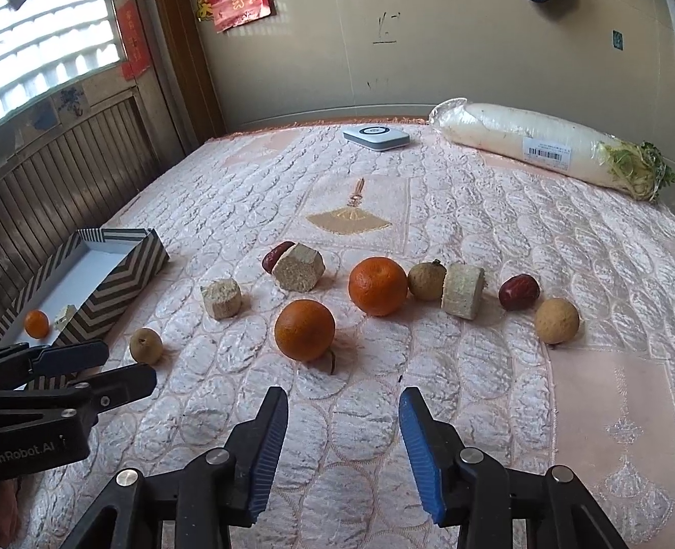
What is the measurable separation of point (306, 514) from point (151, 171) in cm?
76.4

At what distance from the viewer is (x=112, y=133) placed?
19.70 inches

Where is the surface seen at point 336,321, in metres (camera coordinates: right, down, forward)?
(0.000, 0.028, 0.185)

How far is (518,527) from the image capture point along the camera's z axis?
81 millimetres

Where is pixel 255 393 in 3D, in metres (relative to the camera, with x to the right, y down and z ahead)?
(-0.044, 0.063, 0.154)

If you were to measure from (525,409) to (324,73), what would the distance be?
767 millimetres

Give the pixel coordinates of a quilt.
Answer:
[489, 241]

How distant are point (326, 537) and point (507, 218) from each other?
267mm

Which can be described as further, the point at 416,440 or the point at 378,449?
the point at 378,449

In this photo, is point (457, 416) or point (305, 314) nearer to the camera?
point (457, 416)

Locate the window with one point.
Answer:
[26,52]

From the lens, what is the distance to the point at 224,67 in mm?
670

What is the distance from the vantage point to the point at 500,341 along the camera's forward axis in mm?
155

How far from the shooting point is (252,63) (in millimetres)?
654

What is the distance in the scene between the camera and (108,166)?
0.509m

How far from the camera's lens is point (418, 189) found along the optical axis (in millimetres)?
298

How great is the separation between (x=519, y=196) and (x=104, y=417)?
1.296 ft

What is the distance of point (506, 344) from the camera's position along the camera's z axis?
154mm

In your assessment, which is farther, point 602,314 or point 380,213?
point 380,213
